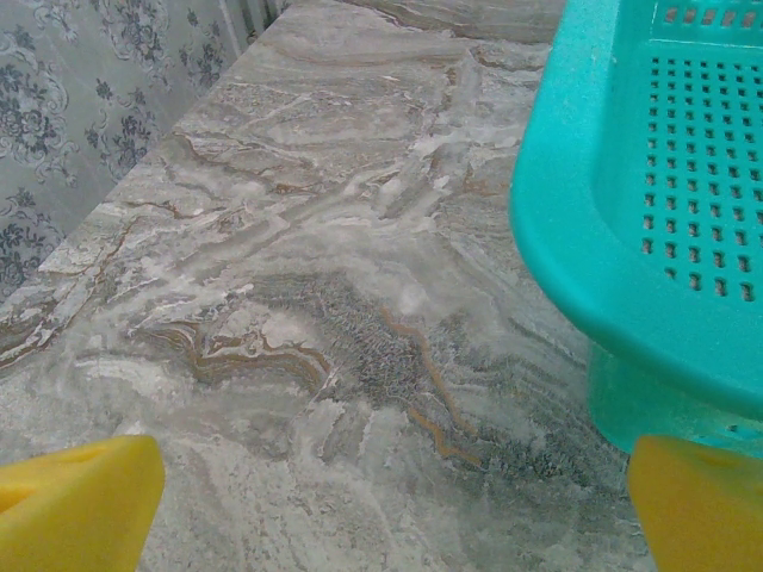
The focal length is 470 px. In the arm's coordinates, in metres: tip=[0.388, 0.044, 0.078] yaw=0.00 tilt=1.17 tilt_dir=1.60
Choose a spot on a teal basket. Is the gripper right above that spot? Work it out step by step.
Teal basket: pixel (637, 187)
Where the gripper would land: (406, 537)
Error right in the picture ~ 0.111 m
Error up in the picture ~ 0.144 m
Picture right, in the arm's axes = (cos(yaw), sin(yaw)) = (cos(0.00), sin(0.00)) = (1.000, 0.000)
Picture up, in the arm's axes = (-sin(yaw), cos(yaw)) = (0.000, 1.000)
Move = error right * picture right + error up * picture up = 0.111 * (1.000, 0.000) + 0.144 * (0.000, 1.000) = (0.111, 0.144) m
Target = tip + move = (0.388, 0.044) + (0.111, 0.144) = (0.499, 0.188) m
Length of the move = sqrt(0.111**2 + 0.144**2) = 0.182 m
Lined up (within 0.02 m)? 0.182 >= 0.02, so no
